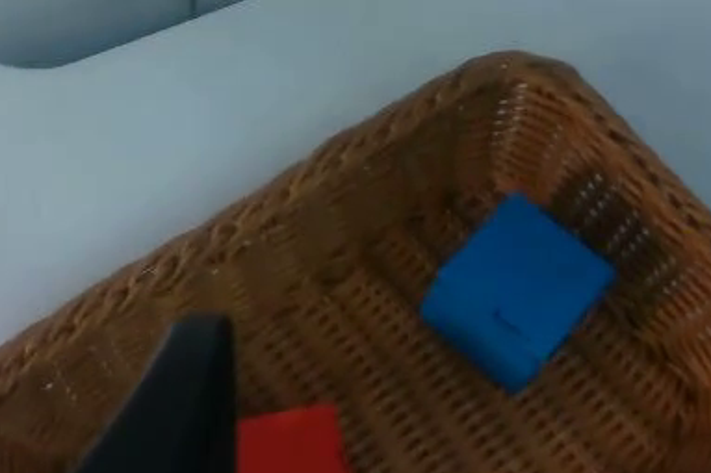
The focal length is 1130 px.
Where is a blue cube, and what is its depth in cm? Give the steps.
Location: (522, 282)
Edges: (464, 351), (564, 229)
Size in the image = sqrt((564 - 464)^2 + (351 - 229)^2) = 158 px
Physical size ≈ 6.5 cm
Distance = focal length * physical size / size in the image = 1130 * 6.5 / 158 = 46.5 cm
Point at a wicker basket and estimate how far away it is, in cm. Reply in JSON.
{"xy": [695, 388], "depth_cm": 9.7}
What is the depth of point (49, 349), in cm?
41.4
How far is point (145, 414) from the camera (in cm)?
9.2
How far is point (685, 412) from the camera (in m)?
0.094
